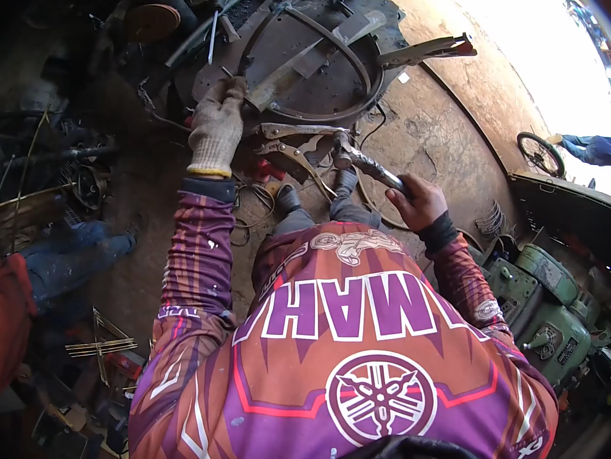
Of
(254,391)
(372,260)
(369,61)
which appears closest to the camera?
(254,391)

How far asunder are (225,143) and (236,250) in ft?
3.640

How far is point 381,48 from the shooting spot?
0.314 metres

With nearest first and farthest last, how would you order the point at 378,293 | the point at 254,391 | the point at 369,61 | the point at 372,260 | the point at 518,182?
the point at 254,391 → the point at 378,293 → the point at 372,260 → the point at 369,61 → the point at 518,182

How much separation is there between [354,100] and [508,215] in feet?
6.162

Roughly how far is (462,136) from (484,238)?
79.2 centimetres

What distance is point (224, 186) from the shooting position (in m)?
0.289

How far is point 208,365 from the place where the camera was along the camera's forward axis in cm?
18.3

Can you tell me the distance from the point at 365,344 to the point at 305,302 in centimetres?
7.9

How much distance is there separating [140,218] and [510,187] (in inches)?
101.94

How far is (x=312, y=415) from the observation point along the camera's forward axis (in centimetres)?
12.7

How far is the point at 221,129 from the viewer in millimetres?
261

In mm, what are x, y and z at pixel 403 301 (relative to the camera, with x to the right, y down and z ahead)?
(99, 73, 217)

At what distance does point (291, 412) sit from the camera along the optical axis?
129 millimetres

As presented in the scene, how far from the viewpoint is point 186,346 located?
20.7cm

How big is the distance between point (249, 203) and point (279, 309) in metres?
1.052

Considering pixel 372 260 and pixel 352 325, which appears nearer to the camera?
pixel 352 325

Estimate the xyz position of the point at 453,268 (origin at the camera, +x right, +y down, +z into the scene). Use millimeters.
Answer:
(238, 62, 322)

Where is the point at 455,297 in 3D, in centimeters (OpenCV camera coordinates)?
(24.3, 10.8, 31.3)

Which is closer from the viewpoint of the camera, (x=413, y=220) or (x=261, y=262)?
(x=413, y=220)

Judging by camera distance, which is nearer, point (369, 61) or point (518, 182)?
point (369, 61)

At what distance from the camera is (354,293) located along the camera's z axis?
24.0 cm

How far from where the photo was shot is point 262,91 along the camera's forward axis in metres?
0.261
